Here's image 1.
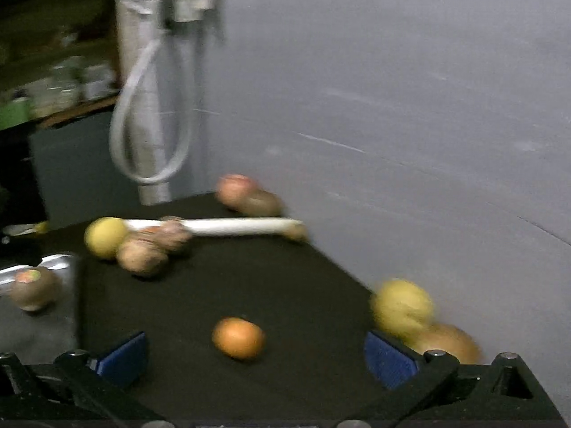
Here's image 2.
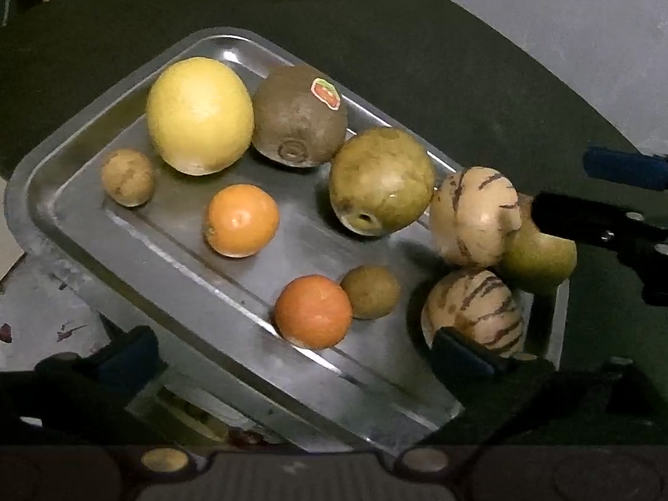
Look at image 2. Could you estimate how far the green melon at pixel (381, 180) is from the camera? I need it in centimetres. 21.9 centimeters, roughly.
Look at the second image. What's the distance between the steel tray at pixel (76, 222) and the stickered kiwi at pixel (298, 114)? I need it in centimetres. Somewhere around 13.1 centimeters.
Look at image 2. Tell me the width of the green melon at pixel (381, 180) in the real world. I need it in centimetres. 6.0 centimeters
